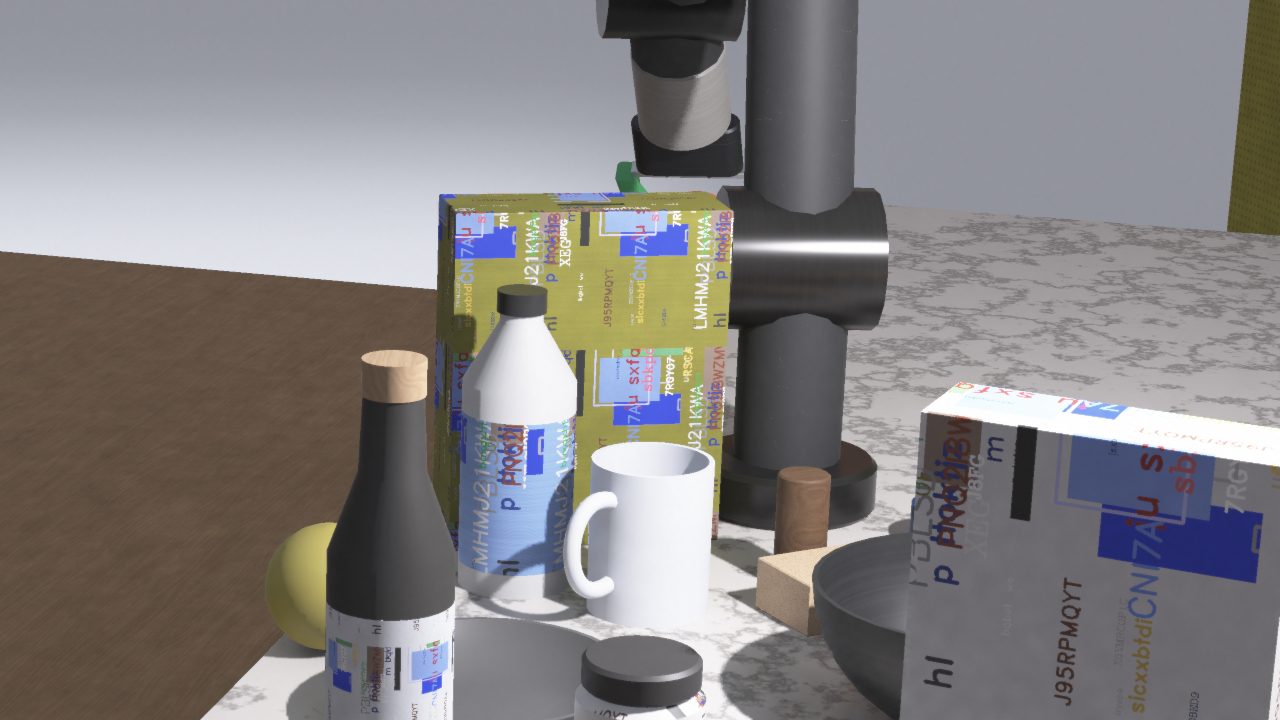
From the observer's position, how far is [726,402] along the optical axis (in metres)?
2.005

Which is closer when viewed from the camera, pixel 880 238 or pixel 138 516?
pixel 880 238

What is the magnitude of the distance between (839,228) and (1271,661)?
0.622 metres

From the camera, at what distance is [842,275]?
1676mm

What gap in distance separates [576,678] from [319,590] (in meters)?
0.149

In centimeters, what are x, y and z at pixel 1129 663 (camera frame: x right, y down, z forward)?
(21.3, 13.2, 113.8)

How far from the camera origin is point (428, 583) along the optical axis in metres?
1.194

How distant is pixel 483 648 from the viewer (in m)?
1.441

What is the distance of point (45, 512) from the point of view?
4413 millimetres

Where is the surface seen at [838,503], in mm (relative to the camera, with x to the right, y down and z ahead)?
(130, 94, 1707)

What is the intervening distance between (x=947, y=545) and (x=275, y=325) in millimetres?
4655

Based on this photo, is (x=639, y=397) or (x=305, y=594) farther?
(x=639, y=397)

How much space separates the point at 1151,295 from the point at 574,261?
3.152 ft

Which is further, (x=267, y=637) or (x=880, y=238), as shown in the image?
(x=267, y=637)

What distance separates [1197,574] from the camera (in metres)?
1.117

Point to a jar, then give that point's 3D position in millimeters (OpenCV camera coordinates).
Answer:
(640, 680), at (0, 143, 1163)

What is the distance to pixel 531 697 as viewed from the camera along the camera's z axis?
55.20 inches

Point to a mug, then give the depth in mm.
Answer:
(644,535), 1509 mm

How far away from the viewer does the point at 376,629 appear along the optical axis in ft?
3.913
